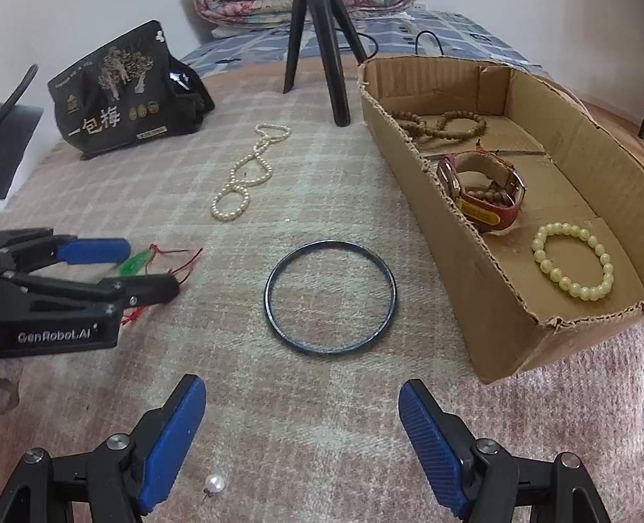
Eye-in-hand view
Q1. Estimate how far from the lens pixel 76,94 is. Answer in millimeters.
A1. 294

Q2. Tell me which of pixel 272,42 and pixel 475,201 is more distant from the lens.
A2. pixel 272,42

Q3. Pixel 475,201 to pixel 493,233, how far (millimeters)?
A3. 25

Q4. Is pixel 446,290 less than 400 millimeters away from where the picture was taken?
A4. Yes

Q5. Okay, pixel 440,364 versus pixel 493,233: which one's closer to the camera?
A5. pixel 440,364

Q6. please estimate depth for pixel 217,113
Answer in millimeters.
A6. 352

Q7. what is distance between pixel 446,290 and pixel 272,42
Answer in millimeters.
A7. 783

